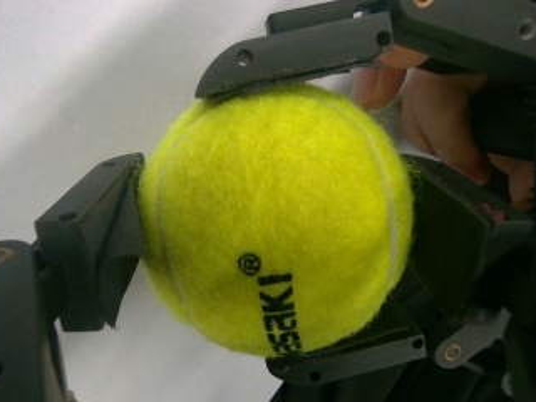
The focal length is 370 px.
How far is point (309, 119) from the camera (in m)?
0.067
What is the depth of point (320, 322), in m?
0.071
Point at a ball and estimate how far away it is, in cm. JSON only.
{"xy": [267, 193], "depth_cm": 6.1}
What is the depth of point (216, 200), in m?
0.063
